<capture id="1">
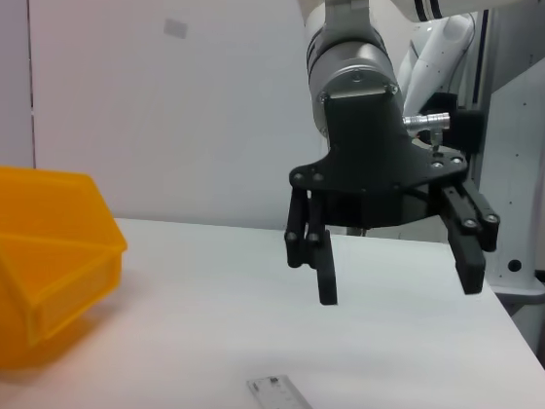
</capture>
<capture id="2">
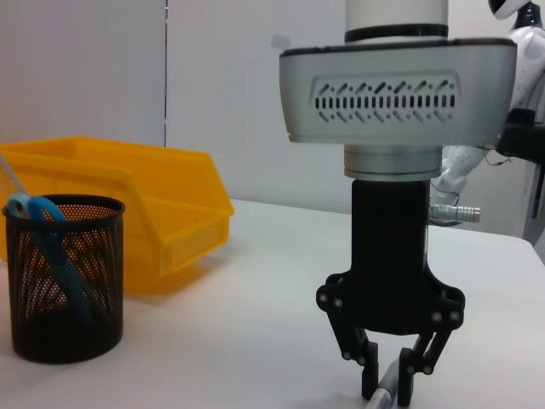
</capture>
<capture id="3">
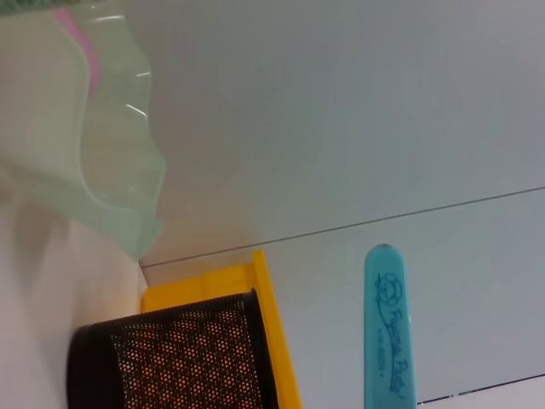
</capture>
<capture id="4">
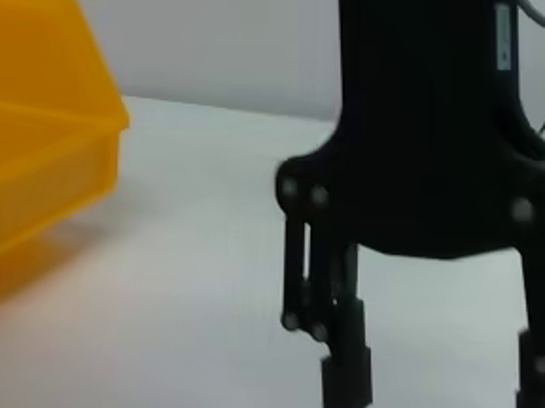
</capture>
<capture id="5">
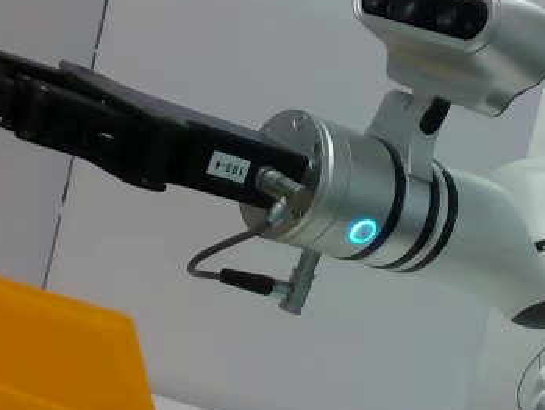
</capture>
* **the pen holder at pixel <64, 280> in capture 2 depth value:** 358 mm
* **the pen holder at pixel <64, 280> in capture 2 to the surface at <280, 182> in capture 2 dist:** 555 mm
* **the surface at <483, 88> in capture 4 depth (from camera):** 292 mm
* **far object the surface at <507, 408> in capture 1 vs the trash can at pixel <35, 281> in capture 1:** the trash can at pixel <35, 281> in capture 1
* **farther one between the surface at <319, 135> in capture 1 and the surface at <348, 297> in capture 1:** the surface at <319, 135> in capture 1
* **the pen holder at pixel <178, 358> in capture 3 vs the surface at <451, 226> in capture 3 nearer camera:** the pen holder at pixel <178, 358> in capture 3
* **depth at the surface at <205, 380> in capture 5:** 862 mm
